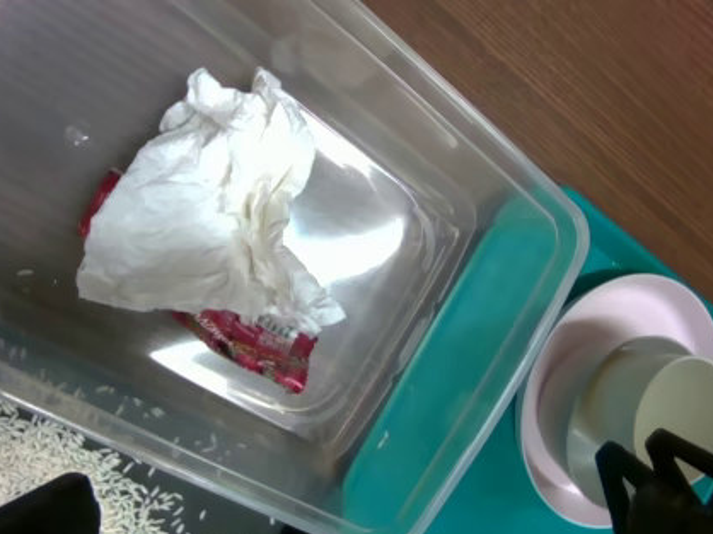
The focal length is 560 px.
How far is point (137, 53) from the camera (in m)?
0.274
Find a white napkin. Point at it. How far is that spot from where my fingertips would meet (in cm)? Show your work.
Where the fingertips would meet: at (359, 504), depth ~ 9.5 cm
White napkin: at (186, 253), depth ~ 25.5 cm
Forward = object depth - fingertip depth = 25.5 - 9.5 = 16.0 cm
Right of the fingertips ~ -8.1 cm
Down from the fingertips ~ -5.9 cm
Straight-line distance = sqrt(forward**2 + right**2 + down**2) = sqrt(16.0**2 + (-8.1)**2 + (-5.9)**2) = 18.9 cm
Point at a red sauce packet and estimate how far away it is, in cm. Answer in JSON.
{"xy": [263, 347], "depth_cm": 27.8}
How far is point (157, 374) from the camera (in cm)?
30.1
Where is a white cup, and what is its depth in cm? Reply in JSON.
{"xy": [657, 389], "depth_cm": 30.7}
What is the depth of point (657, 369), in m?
0.309
